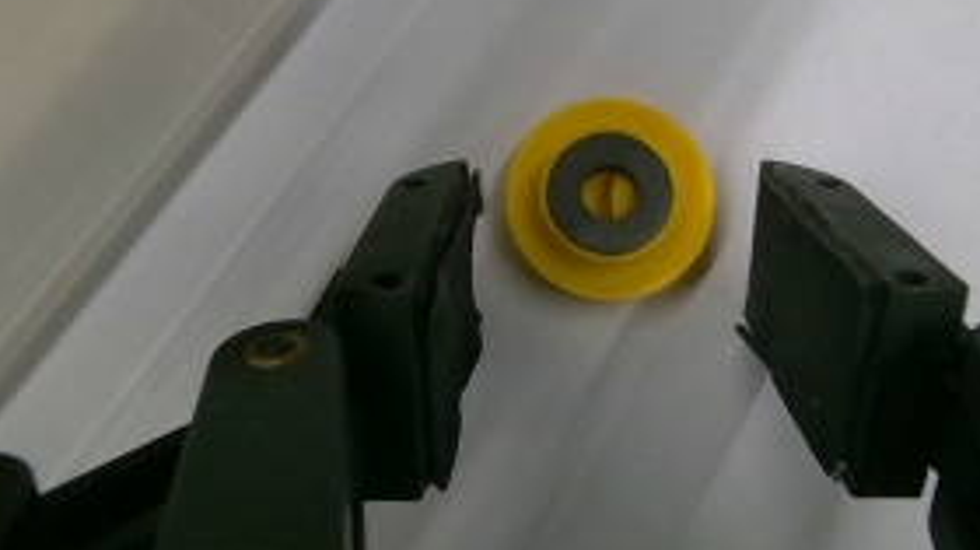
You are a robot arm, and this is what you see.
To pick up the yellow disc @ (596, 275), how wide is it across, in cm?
2.9 centimetres
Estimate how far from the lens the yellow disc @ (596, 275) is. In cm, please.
10.8 centimetres
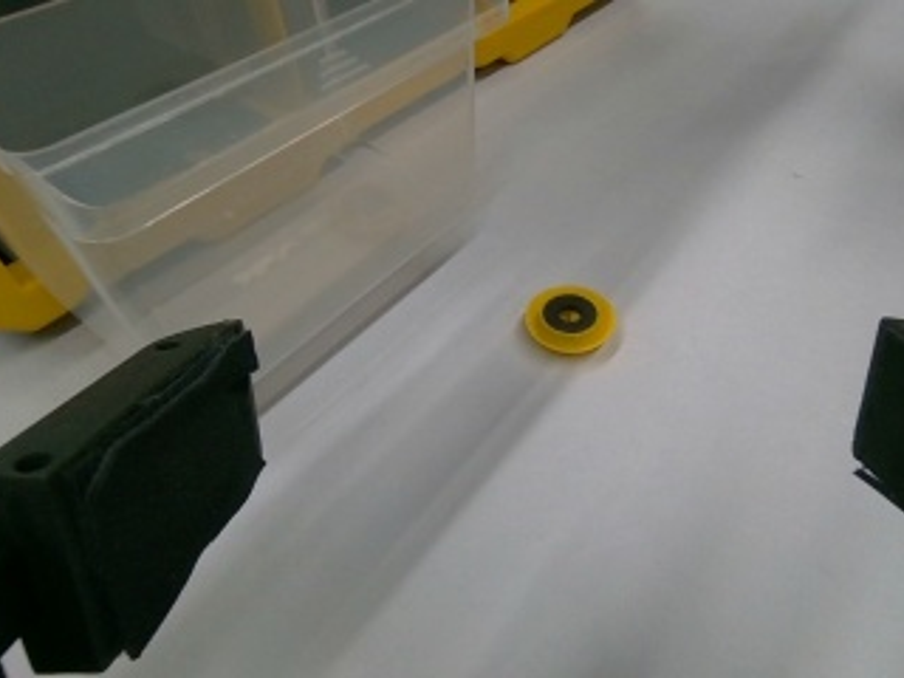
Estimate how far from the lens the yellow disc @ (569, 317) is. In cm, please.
20.5 centimetres
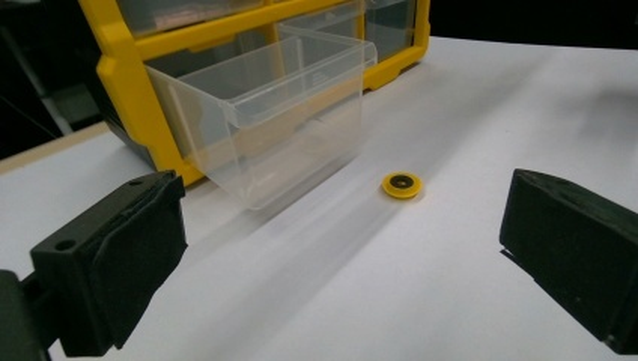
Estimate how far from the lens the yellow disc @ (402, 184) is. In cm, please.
25.1 centimetres
